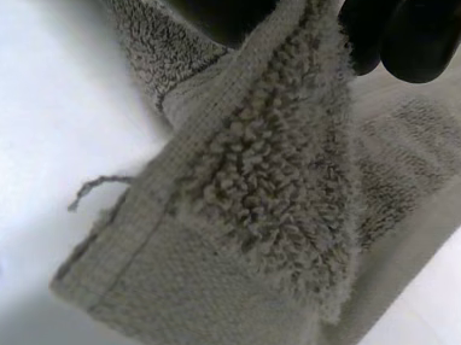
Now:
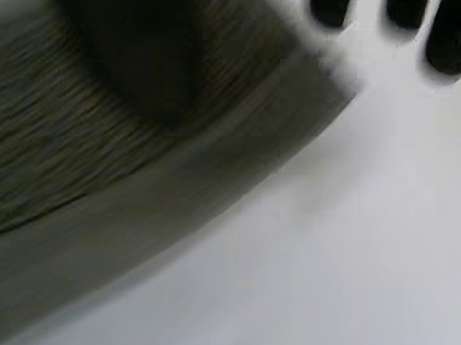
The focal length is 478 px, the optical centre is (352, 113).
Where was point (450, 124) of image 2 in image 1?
out of view
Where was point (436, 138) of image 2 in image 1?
out of view
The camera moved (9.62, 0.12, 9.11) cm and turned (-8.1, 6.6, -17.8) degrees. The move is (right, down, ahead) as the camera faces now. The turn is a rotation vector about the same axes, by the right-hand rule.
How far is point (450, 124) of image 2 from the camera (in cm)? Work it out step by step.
In image 1: out of view, so can't triangulate
Estimated depth ≈ 38.6 cm
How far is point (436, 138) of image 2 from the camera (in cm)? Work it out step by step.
In image 1: out of view, so can't triangulate
Estimated depth ≈ 35.8 cm
